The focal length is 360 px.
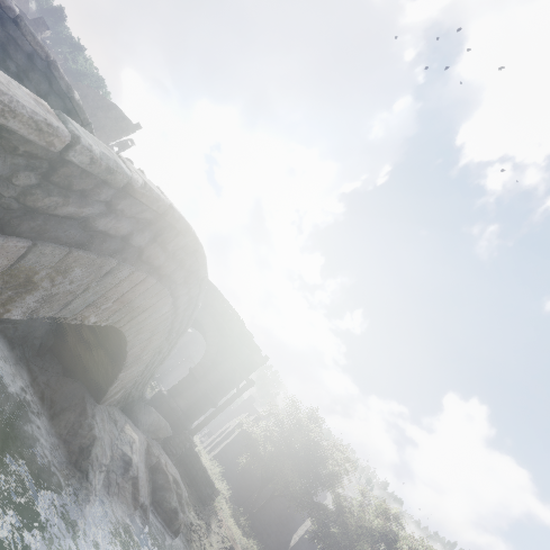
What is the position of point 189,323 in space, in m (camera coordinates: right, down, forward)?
(-1.97, 1.10, 8.36)

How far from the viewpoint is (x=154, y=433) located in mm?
13184

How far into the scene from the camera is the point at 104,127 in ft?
226

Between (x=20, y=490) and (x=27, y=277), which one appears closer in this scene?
(x=27, y=277)

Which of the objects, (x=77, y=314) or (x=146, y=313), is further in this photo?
(x=146, y=313)

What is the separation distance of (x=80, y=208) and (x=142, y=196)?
0.51 meters

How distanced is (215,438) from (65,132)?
1787 inches

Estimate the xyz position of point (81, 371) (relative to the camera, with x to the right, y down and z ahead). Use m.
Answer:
(-4.67, 2.31, 8.86)

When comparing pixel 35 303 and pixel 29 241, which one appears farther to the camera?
pixel 35 303

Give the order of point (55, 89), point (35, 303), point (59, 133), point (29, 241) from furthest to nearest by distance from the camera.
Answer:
point (55, 89), point (35, 303), point (29, 241), point (59, 133)

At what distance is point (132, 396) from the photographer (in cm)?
1154

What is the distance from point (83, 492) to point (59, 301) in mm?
5989

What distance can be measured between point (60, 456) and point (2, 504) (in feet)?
3.59

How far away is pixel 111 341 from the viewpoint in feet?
24.7

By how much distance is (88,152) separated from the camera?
237cm

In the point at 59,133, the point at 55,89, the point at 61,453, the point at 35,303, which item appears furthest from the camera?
the point at 61,453

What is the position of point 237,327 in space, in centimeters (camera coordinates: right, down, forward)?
(-209, 292, 2027)

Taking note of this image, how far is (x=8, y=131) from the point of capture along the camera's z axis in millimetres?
1943

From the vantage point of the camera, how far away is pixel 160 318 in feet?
21.3

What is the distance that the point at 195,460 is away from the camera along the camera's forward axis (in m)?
17.6

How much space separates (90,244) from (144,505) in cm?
1009

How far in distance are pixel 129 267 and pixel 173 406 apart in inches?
609

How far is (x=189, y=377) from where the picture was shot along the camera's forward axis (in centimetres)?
1884
